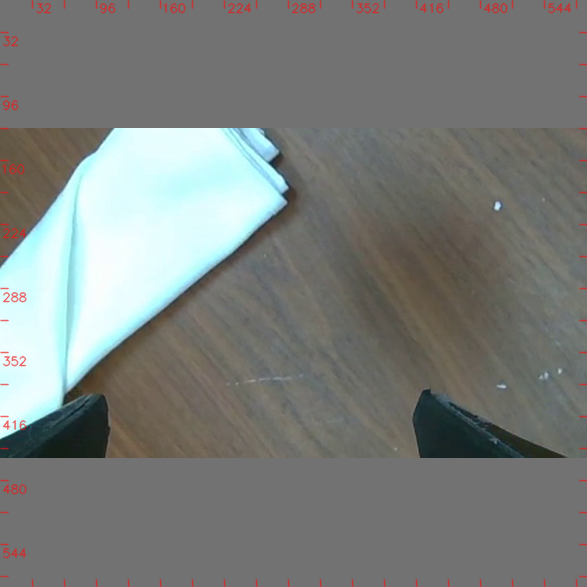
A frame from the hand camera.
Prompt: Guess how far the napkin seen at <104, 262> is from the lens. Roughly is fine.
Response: 12 inches.

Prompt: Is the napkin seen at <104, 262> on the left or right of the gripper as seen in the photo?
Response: Left.

